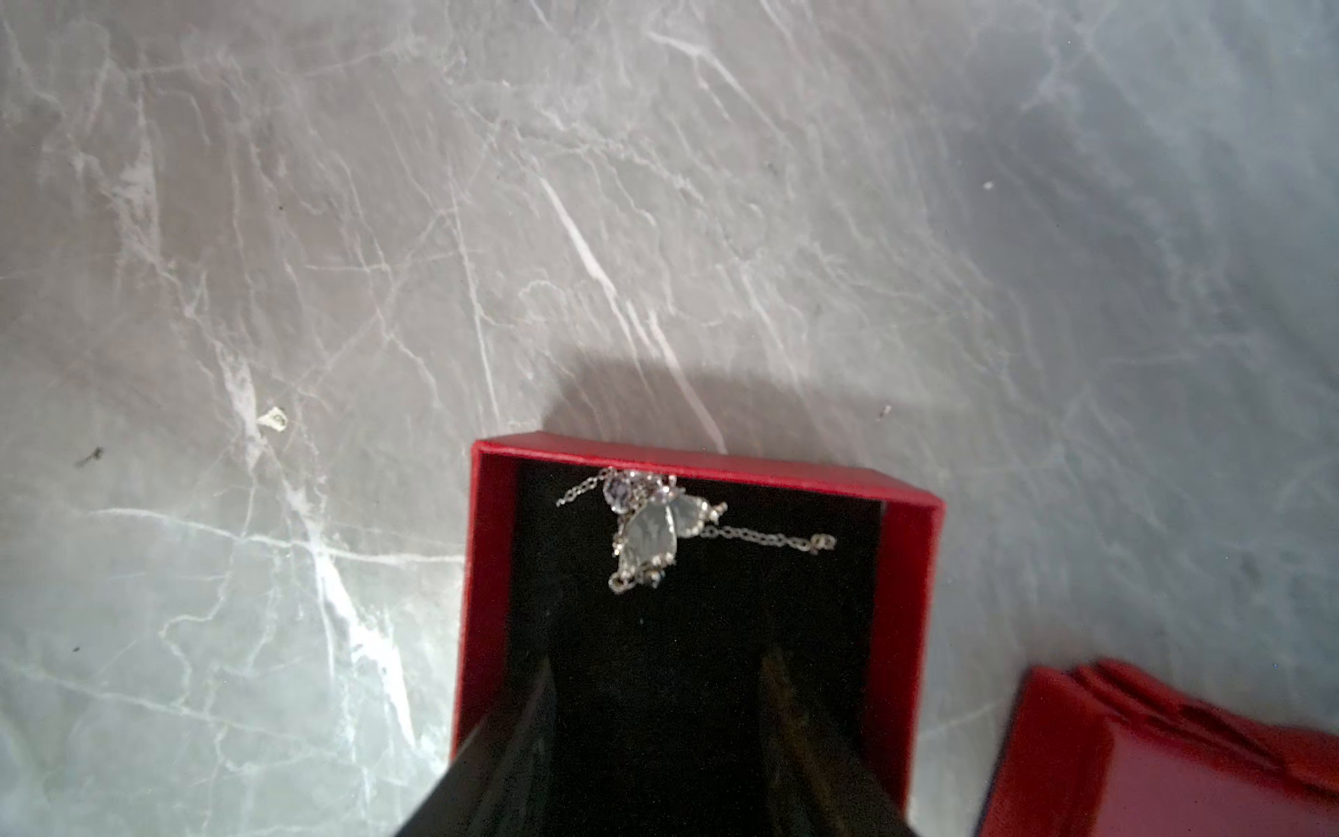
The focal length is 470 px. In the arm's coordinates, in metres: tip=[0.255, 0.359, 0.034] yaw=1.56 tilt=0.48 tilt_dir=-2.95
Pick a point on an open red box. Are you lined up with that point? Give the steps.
Open red box: at (915, 579)
Where the gripper would land: (664, 637)
Error right in the picture ≈ 0.049 m
Error up in the picture ≈ 0.022 m
Picture right, in the arm's axes = (cos(yaw), sin(yaw)) = (cos(1.56), sin(1.56)) = (0.011, 1.000)
Picture up, in the arm's axes = (-sin(yaw), cos(yaw)) = (-1.000, 0.011)
Move = error right × picture right + error up × picture up = 0.049 × (0.011, 1.000) + 0.022 × (-1.000, 0.011) = (-0.021, 0.049) m
Target = tip + move = (0.255, 0.359) + (-0.021, 0.049) = (0.234, 0.408) m
Distance to move = √((-0.021)² + 0.049²) = 0.053 m
Lined up (within 0.02 m)? 0.053 ≥ 0.02, so no
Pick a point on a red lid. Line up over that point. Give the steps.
Red lid: at (1159, 760)
Where the gripper would land: (664, 637)
Error right in the picture ≈ 0.095 m
Error up in the picture ≈ -0.011 m
Picture right, in the arm's axes = (cos(yaw), sin(yaw)) = (cos(1.56), sin(1.56)) = (0.011, 1.000)
Picture up, in the arm's axes = (-sin(yaw), cos(yaw)) = (-1.000, 0.011)
Move = error right × picture right + error up × picture up = 0.095 × (0.011, 1.000) + (-0.011) × (-1.000, 0.011) = (0.012, 0.095) m
Target = tip + move = (0.255, 0.359) + (0.012, 0.095) = (0.267, 0.454) m
Distance to move = √(0.012² + 0.095²) = 0.096 m
Lined up before moving (within 0.02 m)? 0.096 ≥ 0.02, so no
